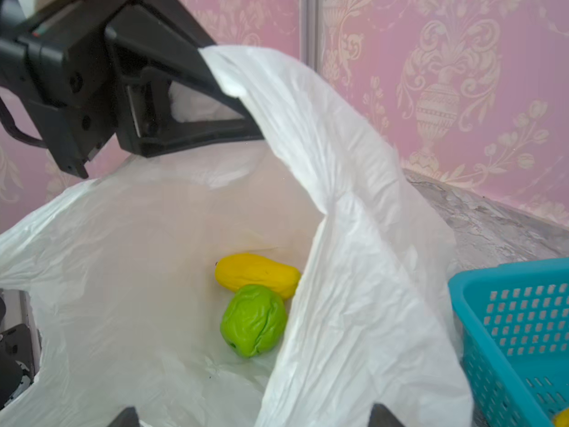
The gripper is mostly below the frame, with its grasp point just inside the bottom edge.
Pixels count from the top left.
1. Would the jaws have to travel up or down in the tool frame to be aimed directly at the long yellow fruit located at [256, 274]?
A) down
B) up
A)
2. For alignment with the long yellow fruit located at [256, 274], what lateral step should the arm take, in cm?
right by 1.1 cm
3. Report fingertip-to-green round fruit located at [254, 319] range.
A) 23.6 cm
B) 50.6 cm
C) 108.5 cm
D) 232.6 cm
A)
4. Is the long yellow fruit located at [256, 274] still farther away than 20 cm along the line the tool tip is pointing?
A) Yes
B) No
A)
